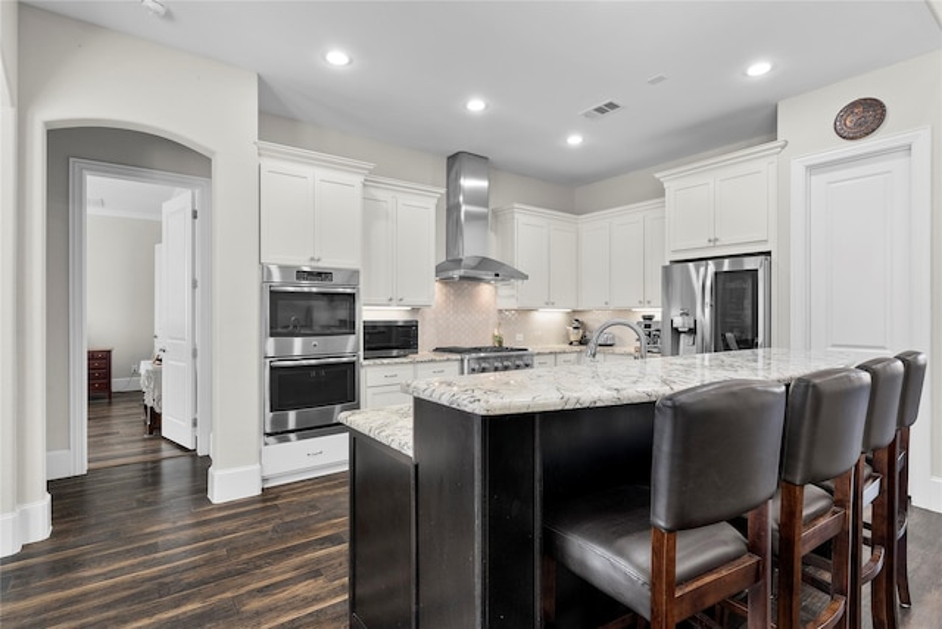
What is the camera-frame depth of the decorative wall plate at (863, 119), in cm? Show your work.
Opposite edges: (834, 119), (885, 119)
Real size across the view ≈ 37.2 cm
Size in the image = 885 − 834 = 51 px
Focal length ≈ 480 px
Depth = focal length × real size ÷ size in the image = 480 × 37.2 ÷ 51 = 350.1 cm
